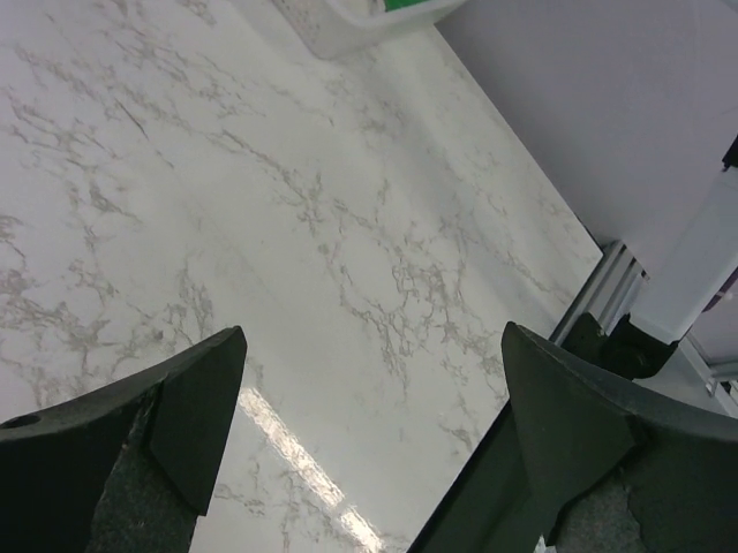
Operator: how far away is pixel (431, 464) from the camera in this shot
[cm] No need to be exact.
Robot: 47
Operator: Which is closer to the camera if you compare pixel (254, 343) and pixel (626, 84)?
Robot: pixel (254, 343)
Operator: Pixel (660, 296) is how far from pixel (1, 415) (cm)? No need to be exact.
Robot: 59
